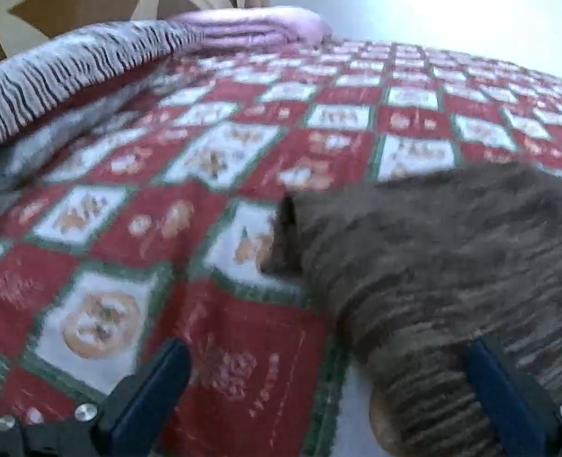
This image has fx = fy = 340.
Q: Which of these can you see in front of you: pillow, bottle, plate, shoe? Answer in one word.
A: Pillow
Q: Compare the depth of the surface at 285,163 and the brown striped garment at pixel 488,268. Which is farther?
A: The surface at 285,163
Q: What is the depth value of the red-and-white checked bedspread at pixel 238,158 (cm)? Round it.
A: 31 centimeters
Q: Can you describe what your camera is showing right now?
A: A brown streaked piece of cloth lies by my gripper on a bed with a red, white and green patterned cover, with a striped pillow and a folded pink-purple cloth further back.
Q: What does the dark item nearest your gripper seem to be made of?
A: It seems to be made of soft fabric, possibly a knit.
